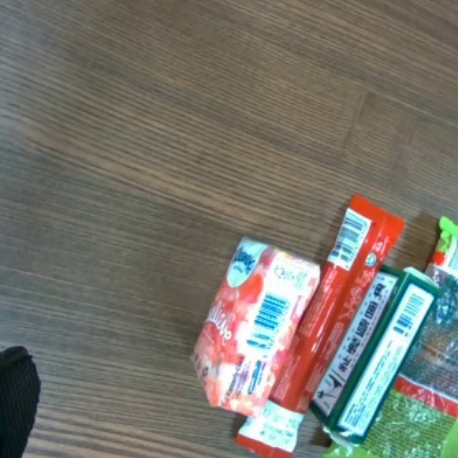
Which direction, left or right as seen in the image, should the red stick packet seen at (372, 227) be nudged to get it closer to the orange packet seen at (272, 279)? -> left
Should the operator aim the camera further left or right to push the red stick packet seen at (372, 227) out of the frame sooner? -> left
